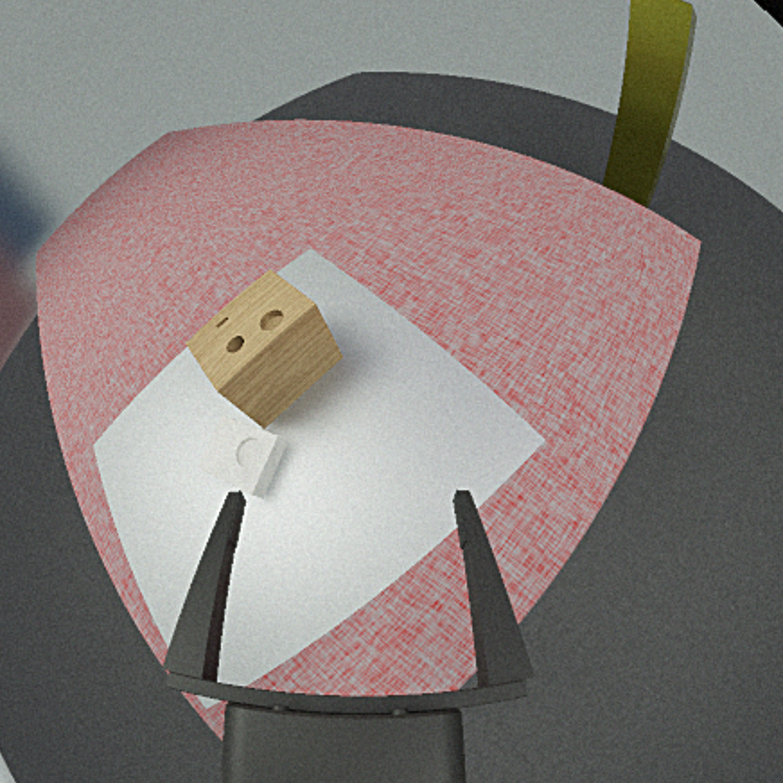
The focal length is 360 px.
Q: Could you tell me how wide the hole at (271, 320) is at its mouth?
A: Approximately 2.0 centimeters
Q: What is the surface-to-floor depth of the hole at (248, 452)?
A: Approximately 0.5 centimeters
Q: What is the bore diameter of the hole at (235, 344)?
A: Approximately 1.6 centimeters
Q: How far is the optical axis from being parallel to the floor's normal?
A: Approximately 28°
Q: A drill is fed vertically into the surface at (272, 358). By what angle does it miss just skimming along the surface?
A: Approximately 0°
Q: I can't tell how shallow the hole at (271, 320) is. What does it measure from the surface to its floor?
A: Approximately 0.8 centimeters
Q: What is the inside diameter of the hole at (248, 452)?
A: Approximately 2.6 centimeters
